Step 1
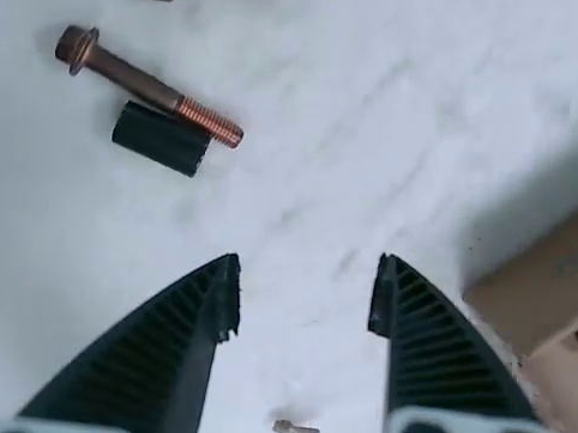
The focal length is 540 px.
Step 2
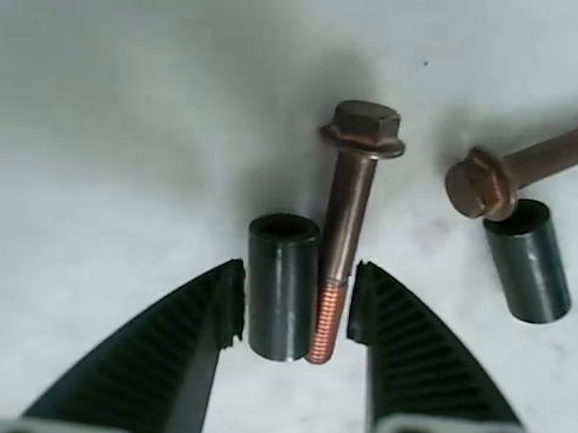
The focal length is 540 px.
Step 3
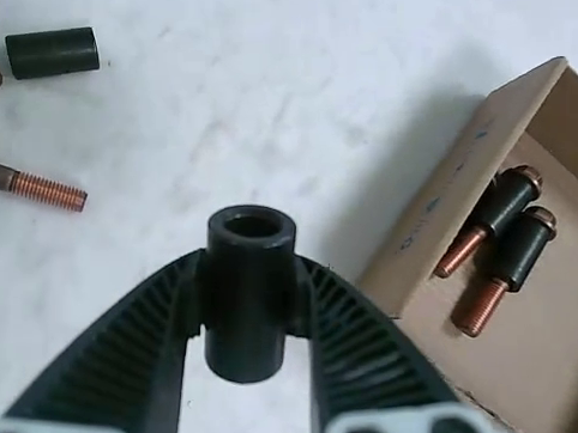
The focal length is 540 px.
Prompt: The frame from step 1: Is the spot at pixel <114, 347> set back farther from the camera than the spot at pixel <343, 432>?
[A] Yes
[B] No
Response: B

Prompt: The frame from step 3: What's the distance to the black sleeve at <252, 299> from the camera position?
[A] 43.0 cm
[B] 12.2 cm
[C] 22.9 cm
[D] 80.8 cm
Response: B

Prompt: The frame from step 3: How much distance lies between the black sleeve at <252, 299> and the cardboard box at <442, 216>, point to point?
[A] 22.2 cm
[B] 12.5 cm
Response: B

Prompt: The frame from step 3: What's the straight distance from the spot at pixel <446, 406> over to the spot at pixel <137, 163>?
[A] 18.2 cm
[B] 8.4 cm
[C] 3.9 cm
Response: A

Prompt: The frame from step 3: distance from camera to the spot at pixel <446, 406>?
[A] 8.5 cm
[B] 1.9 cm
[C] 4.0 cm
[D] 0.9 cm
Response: A

